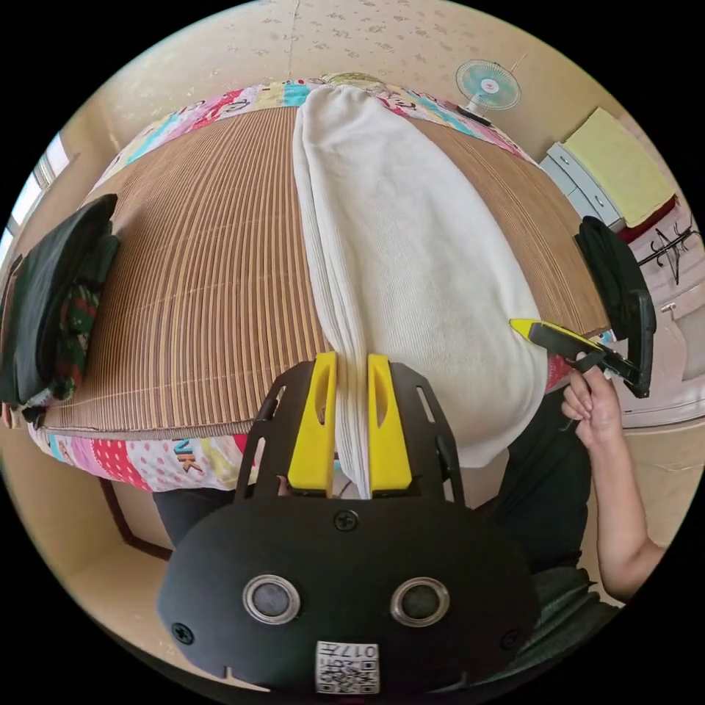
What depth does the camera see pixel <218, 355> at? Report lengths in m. It's roughly 0.164 metres from the lens.
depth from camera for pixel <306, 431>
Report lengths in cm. Pixel <306, 431> sits about 7.7 centimetres away.
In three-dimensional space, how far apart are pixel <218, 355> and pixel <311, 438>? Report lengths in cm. About 14.3 centimetres, straight-line.
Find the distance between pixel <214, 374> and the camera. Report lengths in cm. About 16.0 centimetres.
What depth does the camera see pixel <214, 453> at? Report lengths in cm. Looks like 14.8 centimetres.
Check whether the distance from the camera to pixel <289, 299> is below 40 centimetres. Yes.
